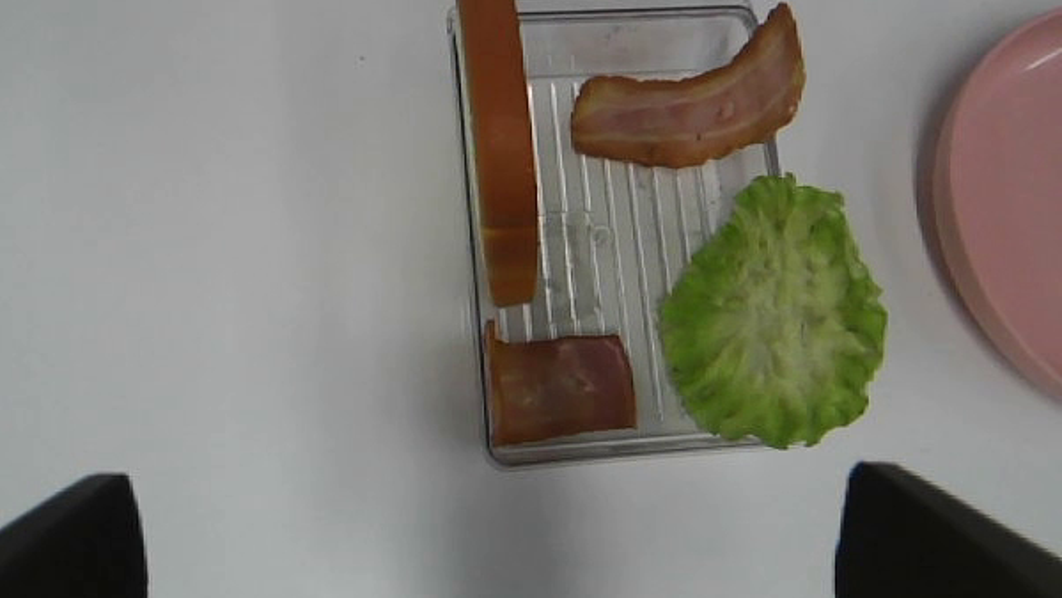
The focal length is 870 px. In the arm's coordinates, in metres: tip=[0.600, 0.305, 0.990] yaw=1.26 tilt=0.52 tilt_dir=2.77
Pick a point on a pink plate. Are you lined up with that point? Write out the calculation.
Pink plate: pixel (997, 178)
Going straight down, the gripper lands at: (455, 466)
Offset right in the picture ≈ 0.256 m
Offset up in the picture ≈ 0.140 m
Picture right, in the arm's axes = (cos(yaw), sin(yaw)) = (cos(1.26), sin(1.26)) = (0.306, 0.952)
Picture up, in the arm's axes = (-sin(yaw), cos(yaw)) = (-0.952, 0.306)
Move = offset right × picture right + offset up × picture up = 0.256 × (0.306, 0.952) + 0.140 × (-0.952, 0.306) = (-0.055, 0.287) m
Target = tip + move = (0.600, 0.305) + (-0.055, 0.287) = (0.545, 0.592) m
Distance to move = √((-0.055)² + 0.287²) = 0.292 m
Lined up (within 0.02 m)? 0.292 ≥ 0.02, so no
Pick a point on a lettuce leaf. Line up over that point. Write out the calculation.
Lettuce leaf: pixel (772, 320)
Going straight down, the gripper lands at: (455, 466)
Offset right in the picture ≈ 0.127 m
Offset up in the picture ≈ 0.062 m
Picture right, in the arm's axes = (cos(yaw), sin(yaw)) = (cos(1.26), sin(1.26)) = (0.306, 0.952)
Picture up, in the arm's axes = (-sin(yaw), cos(yaw)) = (-0.952, 0.306)
Move = offset right × picture right + offset up × picture up = 0.127 × (0.306, 0.952) + 0.062 × (-0.952, 0.306) = (-0.020, 0.140) m
Target = tip + move = (0.600, 0.305) + (-0.020, 0.140) = (0.580, 0.445) m
Distance to move = √((-0.020)² + 0.140²) = 0.141 m
Already lined up (within 0.02 m)? 0.141 ≥ 0.02, so no
